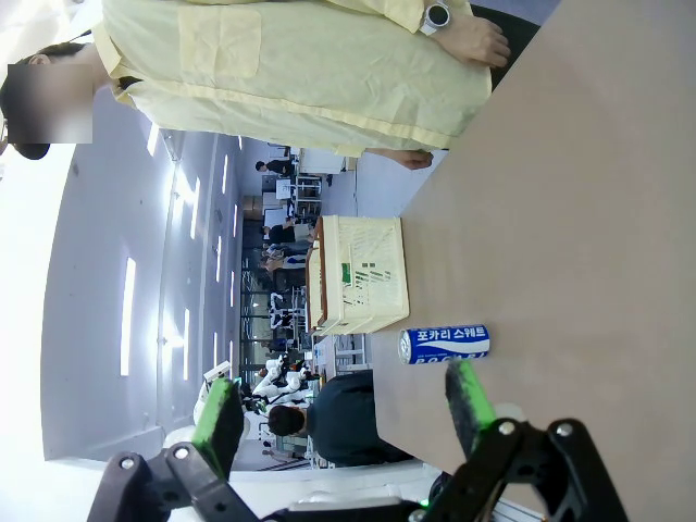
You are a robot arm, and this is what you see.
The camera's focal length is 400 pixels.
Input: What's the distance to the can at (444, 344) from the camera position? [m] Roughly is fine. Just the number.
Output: 0.51
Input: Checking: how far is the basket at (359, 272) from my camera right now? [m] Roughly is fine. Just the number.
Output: 0.82
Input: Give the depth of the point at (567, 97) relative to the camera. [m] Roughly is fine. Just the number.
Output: 0.34
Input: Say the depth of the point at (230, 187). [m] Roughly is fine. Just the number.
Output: 4.75
